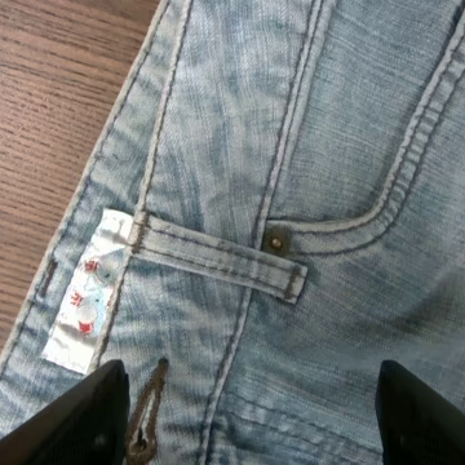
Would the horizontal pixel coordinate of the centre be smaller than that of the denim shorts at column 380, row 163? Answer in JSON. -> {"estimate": "yes"}
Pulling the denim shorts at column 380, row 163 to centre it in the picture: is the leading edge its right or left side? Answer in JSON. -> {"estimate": "left"}
